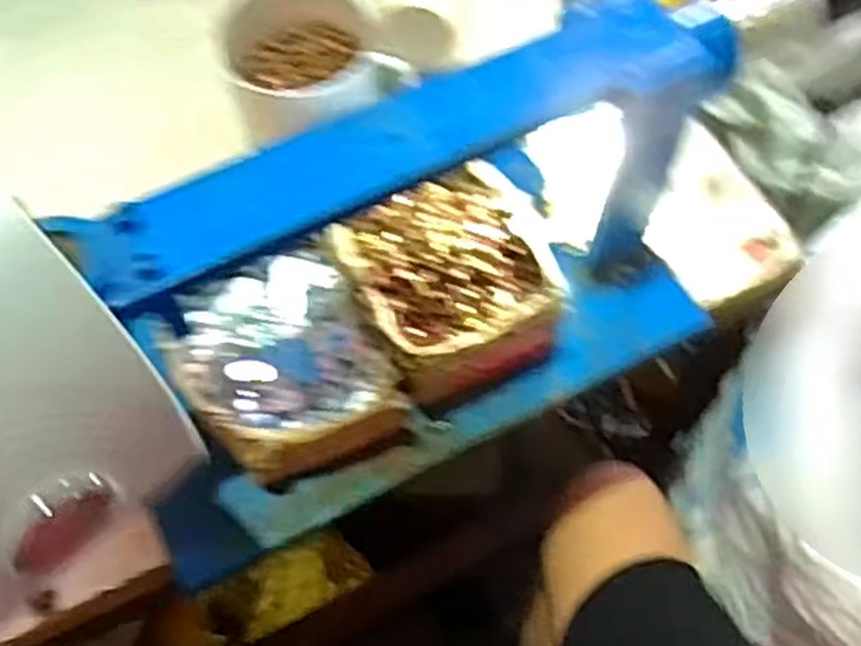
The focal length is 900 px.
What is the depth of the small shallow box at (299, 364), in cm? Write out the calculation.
Endpoints: (229, 275), (335, 466)
Actual span ≈ 12.9 cm
Span in the image = sqrt((335 - 229)^2 + (466 - 275)^2) = 218 px
Distance = focal length * actual span / span in the image = 900 * 12.9 / 218 = 53.3 cm
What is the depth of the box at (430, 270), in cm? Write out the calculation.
Endpoints: (414, 186), (509, 376)
Actual span ≈ 12.8 cm
Span in the image = sqrt((509 - 414)^2 + (376 - 186)^2) = 212 px
Distance = focal length * actual span / span in the image = 900 * 12.8 / 212 = 54.3 cm
